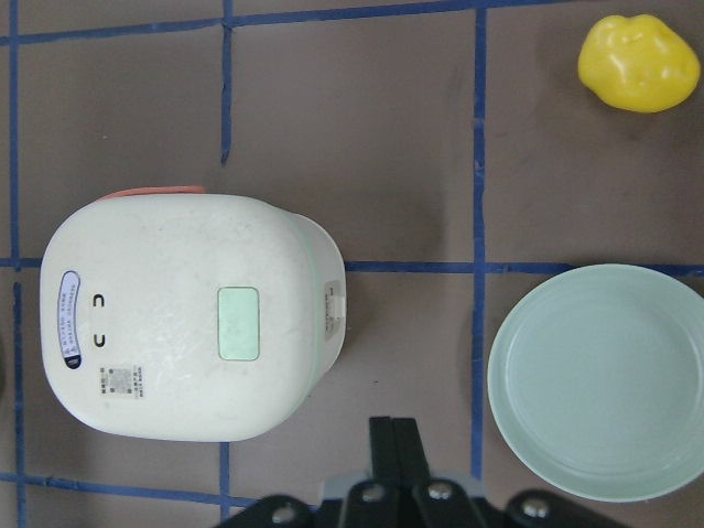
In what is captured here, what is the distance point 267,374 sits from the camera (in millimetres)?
315

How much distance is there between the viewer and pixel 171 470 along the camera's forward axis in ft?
1.742

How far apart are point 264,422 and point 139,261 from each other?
0.128 meters

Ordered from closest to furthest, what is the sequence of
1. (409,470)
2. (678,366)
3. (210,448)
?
(409,470), (678,366), (210,448)

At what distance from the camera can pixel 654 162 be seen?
441mm

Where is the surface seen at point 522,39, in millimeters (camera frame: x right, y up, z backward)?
(153, 202, -459)

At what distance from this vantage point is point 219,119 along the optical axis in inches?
20.20

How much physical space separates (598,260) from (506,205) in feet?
0.307

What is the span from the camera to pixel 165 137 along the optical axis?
0.524m

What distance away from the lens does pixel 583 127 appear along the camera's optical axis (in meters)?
0.451

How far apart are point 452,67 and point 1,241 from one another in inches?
20.13

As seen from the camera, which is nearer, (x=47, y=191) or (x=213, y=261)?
(x=213, y=261)

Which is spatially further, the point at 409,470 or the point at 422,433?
the point at 422,433

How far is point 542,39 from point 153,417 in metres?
0.440

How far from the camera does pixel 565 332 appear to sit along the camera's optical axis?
44.9 centimetres

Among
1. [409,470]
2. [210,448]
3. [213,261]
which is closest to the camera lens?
[409,470]

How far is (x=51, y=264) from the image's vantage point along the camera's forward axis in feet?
1.102

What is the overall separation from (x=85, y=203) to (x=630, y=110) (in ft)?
1.751

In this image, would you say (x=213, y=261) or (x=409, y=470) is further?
(x=213, y=261)

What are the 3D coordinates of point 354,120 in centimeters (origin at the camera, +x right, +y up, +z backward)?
(0.2, 13.6, -48.8)

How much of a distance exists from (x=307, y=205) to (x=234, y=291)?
20.2 centimetres

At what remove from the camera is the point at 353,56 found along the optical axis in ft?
1.598

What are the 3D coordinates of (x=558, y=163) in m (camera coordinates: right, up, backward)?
(0.183, 0.089, -0.456)
